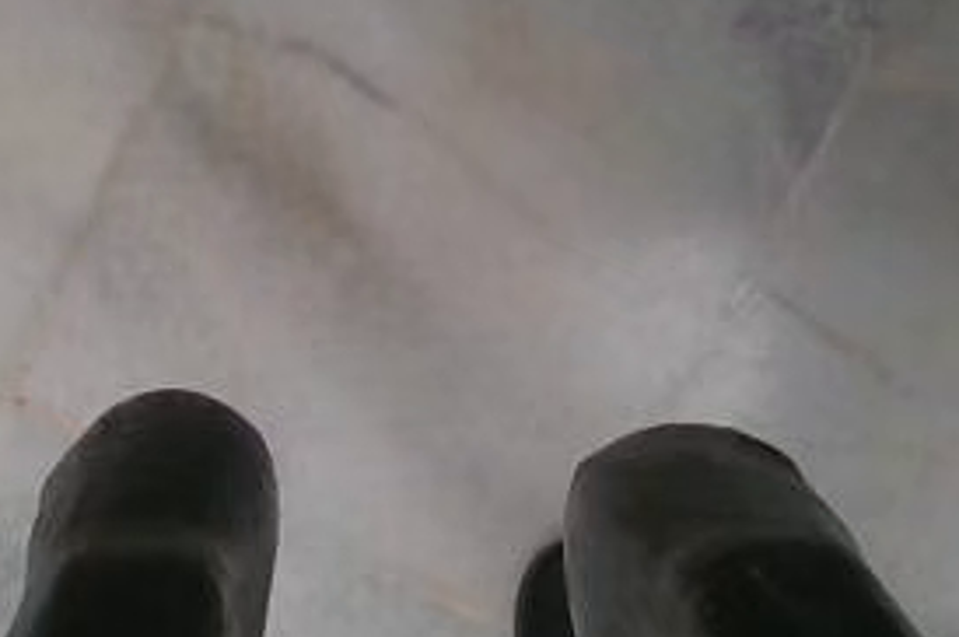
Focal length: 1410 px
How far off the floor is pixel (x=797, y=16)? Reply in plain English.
It's 0.0 cm up.

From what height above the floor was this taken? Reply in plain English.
It's 62.6 cm up.

